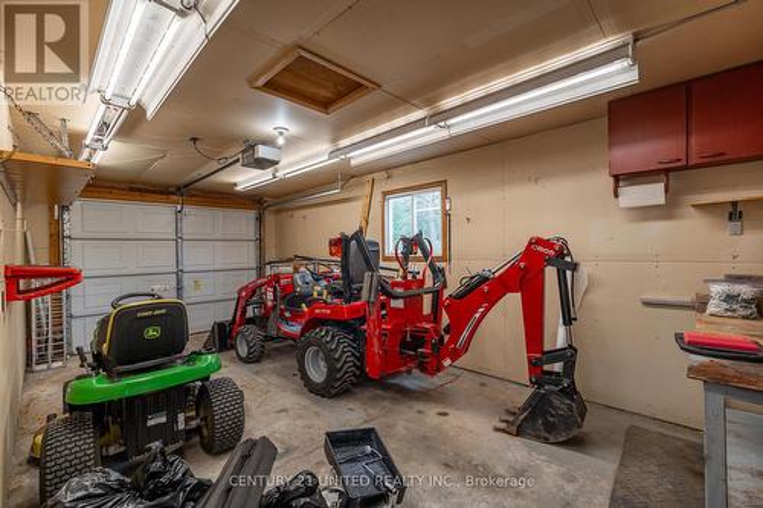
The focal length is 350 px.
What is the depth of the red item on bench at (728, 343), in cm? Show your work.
Endpoints: (683, 336), (762, 345)
Physical size ≈ 34.2 cm
Size in the image = √((762 − 683)² + (345 − 336)²) = 80 px
Distance from the camera = focal length × physical size / size in the image = 350 × 34.2 / 80 = 149.6 cm
